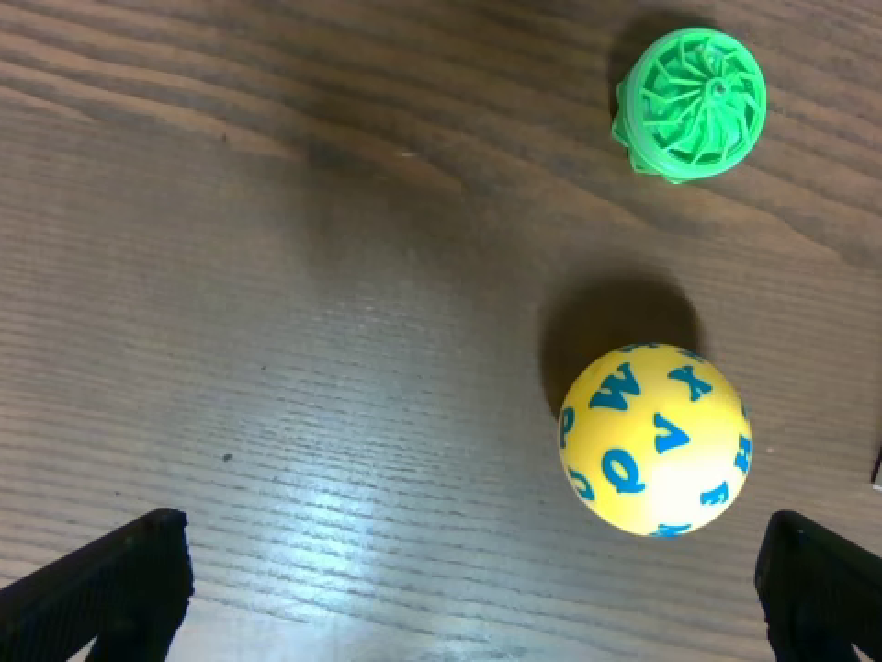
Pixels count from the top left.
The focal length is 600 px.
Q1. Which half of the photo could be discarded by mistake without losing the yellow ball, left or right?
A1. left

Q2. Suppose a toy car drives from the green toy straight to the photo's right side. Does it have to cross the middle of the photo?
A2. no

